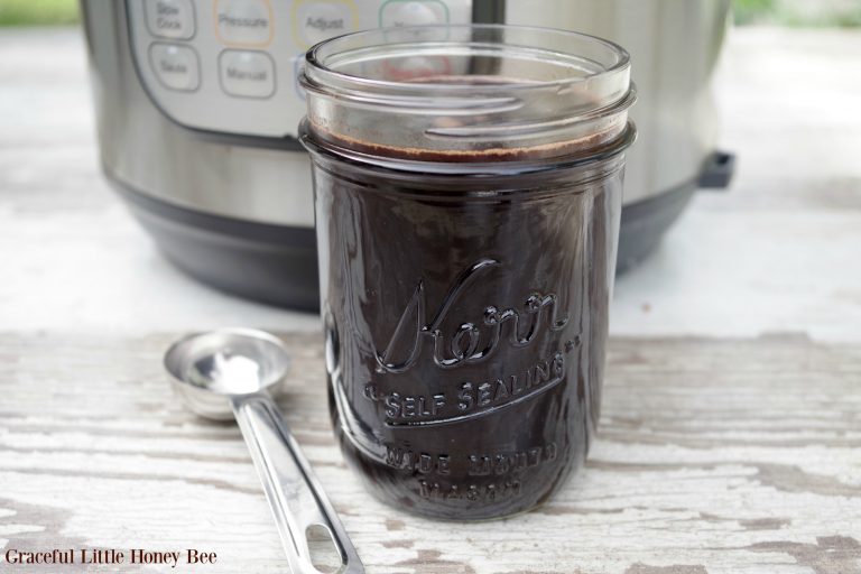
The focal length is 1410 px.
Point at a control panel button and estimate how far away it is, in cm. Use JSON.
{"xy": [247, 73], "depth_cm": 46.6}
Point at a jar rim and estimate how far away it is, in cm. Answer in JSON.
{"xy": [468, 91], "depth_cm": 35.0}
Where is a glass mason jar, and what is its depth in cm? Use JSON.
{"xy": [465, 253], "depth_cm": 36.4}
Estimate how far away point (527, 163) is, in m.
0.356
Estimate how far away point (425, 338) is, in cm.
37.4
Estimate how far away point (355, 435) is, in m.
0.405
